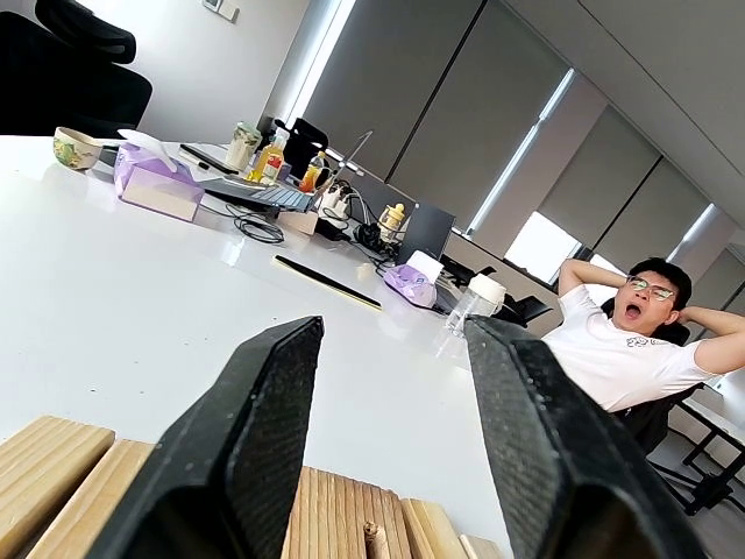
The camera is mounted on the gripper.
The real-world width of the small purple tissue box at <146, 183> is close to 7.0 cm.
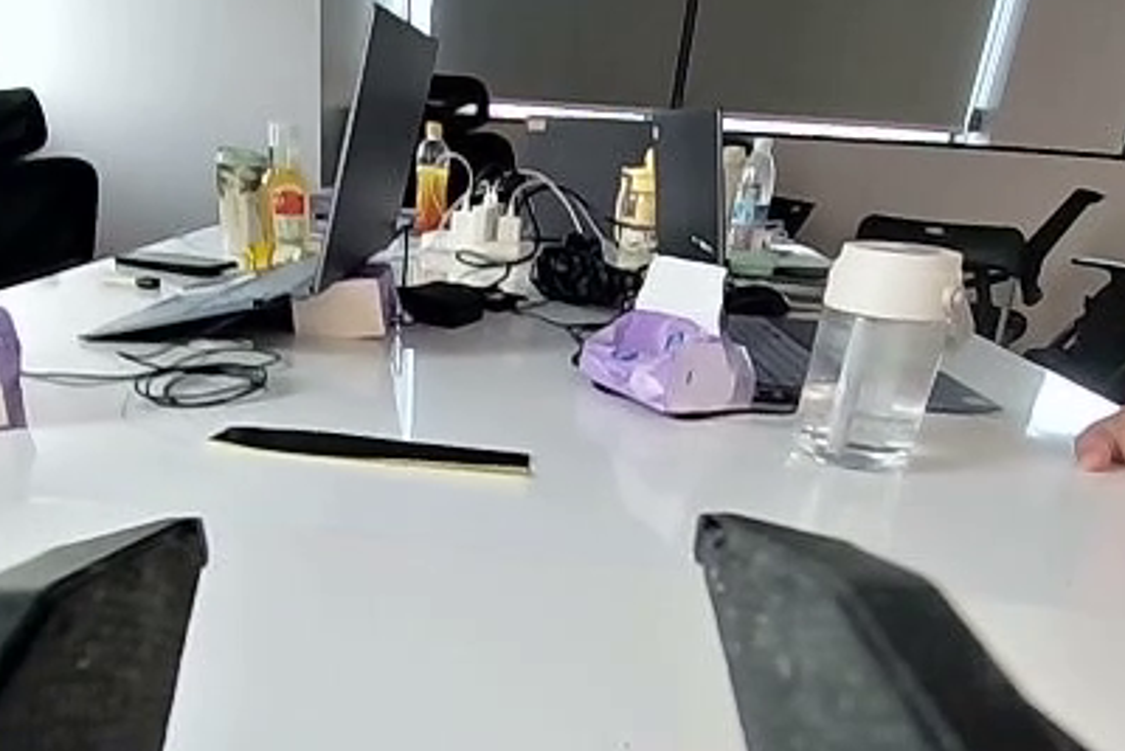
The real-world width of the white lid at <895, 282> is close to 4.9 cm.
